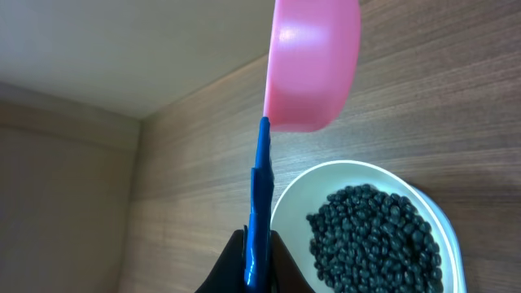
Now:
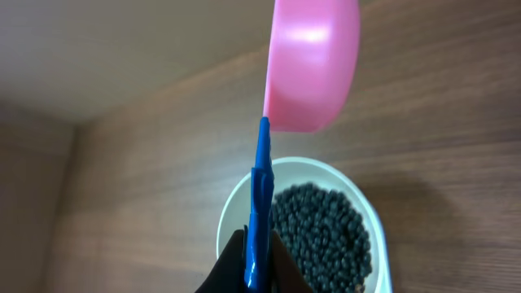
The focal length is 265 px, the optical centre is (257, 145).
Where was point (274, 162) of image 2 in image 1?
[323, 163]
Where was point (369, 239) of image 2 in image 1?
[439, 253]
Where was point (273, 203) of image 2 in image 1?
[325, 205]
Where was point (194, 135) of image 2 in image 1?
[244, 128]
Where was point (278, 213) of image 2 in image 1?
[331, 216]
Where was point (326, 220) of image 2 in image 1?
[385, 227]
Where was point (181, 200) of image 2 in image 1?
[234, 193]
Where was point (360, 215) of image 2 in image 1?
[427, 224]
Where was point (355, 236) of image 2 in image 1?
[421, 248]
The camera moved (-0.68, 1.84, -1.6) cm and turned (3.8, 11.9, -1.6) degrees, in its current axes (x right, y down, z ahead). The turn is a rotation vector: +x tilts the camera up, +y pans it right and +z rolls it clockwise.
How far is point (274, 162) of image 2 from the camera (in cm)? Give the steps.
In image 1: (323, 163)
Lens distortion: small
Corrected for the turn = (323, 163) rotated by (-3.8, -11.9, 1.6) degrees = (266, 181)
Disparity in y = 181 - 162 = 19 px
Pixels from centre = 181 - 145 = 36 px
Depth = (focal length × move down - pixels from centre × move ahead) / disparity = (265 × 1.84 - 36 × (-1.6)) / 19 = (487.6 - (-57.6)) / 19 = 545.2 / 19 = 28.7 cm
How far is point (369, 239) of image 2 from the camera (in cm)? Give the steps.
In image 1: (439, 253)
Lens distortion: small
Corrected for the turn = (439, 253) rotated by (-3.8, -11.9, 1.6) degrees = (368, 265)
Disparity in y = 265 - 239 = 26 px
Pixels from centre = 265 - 145 = 120 px
Depth = (focal length × move down - pixels from centre × move ahead) / disparity = (265 × 1.84 - 120 × (-1.6)) / 26 = (487.6 - (-192)) / 26 = 679.6 / 26 = 26.1 cm
